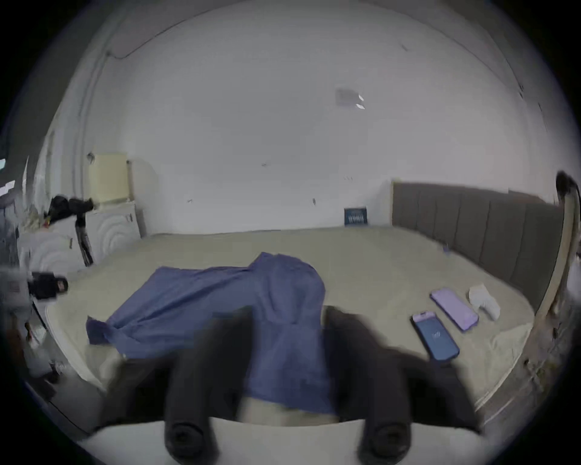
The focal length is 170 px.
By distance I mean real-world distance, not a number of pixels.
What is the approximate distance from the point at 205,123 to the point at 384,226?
1526 millimetres

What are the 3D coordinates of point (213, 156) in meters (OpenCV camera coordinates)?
(-0.582, -0.575, 1.129)

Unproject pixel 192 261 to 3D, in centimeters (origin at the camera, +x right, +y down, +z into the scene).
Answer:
(-44.1, 12.9, 68.6)

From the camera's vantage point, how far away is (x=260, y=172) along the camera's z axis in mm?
1161

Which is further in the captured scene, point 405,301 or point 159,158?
point 159,158

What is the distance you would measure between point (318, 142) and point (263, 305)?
3.626ft

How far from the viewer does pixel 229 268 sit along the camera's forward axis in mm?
590

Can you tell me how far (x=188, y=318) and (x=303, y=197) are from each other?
103.8 centimetres

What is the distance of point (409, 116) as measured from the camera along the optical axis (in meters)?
0.987

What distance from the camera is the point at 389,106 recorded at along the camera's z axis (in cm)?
98.2

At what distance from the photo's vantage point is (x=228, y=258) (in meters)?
0.717

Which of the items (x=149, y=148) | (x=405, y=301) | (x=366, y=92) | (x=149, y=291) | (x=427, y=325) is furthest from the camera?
(x=149, y=148)

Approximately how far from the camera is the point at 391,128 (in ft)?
3.393

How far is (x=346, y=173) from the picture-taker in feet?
3.768

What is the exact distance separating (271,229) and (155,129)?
142.7 cm

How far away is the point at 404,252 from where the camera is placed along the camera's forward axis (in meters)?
0.624

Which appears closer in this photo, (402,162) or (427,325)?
(427,325)

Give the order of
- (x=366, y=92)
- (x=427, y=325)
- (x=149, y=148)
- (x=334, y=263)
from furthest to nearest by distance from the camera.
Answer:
(x=149, y=148) > (x=366, y=92) > (x=334, y=263) > (x=427, y=325)

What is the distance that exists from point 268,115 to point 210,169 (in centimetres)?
58.8

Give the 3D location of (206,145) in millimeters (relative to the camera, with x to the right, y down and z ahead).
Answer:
(-644, -665, 1105)

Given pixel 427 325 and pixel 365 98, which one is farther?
pixel 365 98

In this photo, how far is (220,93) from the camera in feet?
3.229

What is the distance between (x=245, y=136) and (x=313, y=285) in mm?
1122
